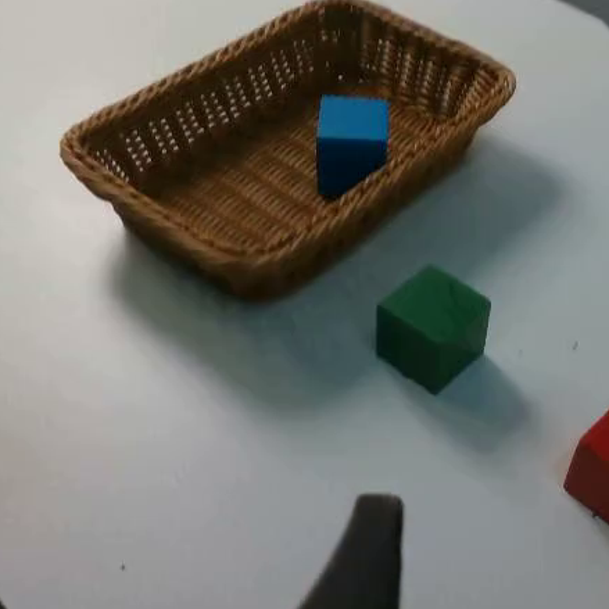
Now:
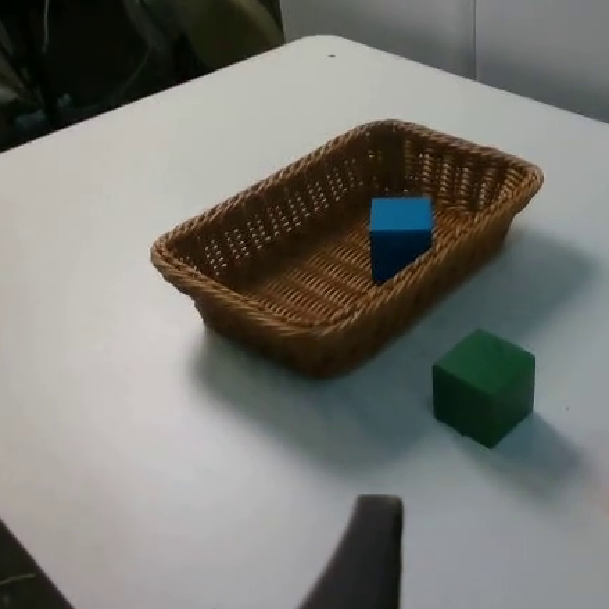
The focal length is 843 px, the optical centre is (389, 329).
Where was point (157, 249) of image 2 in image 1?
[68, 142]
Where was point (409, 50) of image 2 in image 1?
out of view
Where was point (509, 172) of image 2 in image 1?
[479, 73]
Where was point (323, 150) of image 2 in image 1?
[269, 28]
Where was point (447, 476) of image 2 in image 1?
[386, 425]
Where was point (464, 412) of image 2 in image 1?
[408, 356]
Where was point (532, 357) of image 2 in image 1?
[486, 301]
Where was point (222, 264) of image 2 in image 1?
[146, 159]
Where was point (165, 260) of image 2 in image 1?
[77, 157]
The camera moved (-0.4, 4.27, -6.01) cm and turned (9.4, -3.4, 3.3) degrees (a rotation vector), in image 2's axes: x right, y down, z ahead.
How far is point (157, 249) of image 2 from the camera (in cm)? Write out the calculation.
Match in image 1: (68, 142)
Lens distortion: small
With the camera's turn undone = (68, 142) rotated by (-9.4, 3.4, -3.3) degrees = (124, 302)
Disparity in y = 302 - 249 = 53 px
Pixels from centre = 302 - 329 = -27 px
Depth = (focal length * move down - pixels from centre * move ahead) / disparity = (843 * 4.27 - (-27) * (-6.01)) / 53 = (3599.61 - 162.27) / 53 = 3437.34 / 53 = 64.9 cm
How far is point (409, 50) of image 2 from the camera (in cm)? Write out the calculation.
Match in image 1: out of view, so can't triangulate
Depth by eye ≈ 117.6 cm
